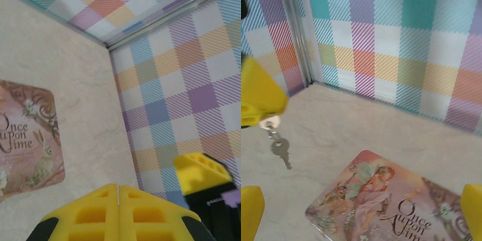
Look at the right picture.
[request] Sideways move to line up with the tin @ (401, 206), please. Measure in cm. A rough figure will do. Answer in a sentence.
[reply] To line the gripper up with the tin @ (401, 206), it needs to move 7 centimetres to the right.
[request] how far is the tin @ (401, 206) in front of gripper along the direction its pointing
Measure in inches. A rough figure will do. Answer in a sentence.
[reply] The forward offset of the tin @ (401, 206) from the gripper's fingertips along the approach axis is 6 inches.
